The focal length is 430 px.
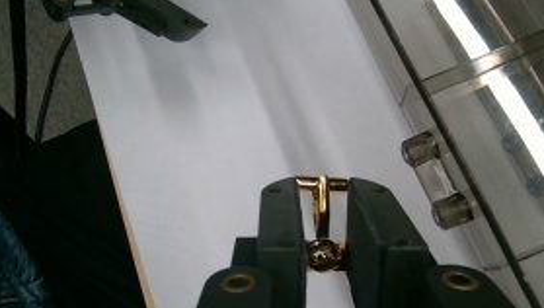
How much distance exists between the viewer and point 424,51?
0.256 metres

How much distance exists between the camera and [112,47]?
0.280 m

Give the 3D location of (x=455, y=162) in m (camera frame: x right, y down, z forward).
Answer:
(0.061, 0.003, 0.140)

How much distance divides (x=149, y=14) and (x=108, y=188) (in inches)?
7.14

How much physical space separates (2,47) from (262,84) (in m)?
1.142

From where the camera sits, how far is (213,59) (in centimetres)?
27.0

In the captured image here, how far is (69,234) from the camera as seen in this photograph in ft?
1.082

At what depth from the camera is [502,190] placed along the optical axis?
0.736 ft

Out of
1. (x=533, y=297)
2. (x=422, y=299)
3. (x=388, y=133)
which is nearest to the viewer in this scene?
(x=422, y=299)

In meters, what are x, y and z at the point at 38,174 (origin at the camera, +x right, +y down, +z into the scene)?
(-0.199, 0.018, 0.365)

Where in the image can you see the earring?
(318, 215)

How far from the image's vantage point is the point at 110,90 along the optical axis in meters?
0.271

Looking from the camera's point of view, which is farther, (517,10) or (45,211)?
(45,211)

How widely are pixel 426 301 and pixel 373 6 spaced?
0.396 ft

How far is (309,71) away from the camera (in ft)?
0.854

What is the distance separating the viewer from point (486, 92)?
0.236m

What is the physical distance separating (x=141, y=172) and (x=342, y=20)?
0.505ft

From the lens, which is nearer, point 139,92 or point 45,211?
point 139,92
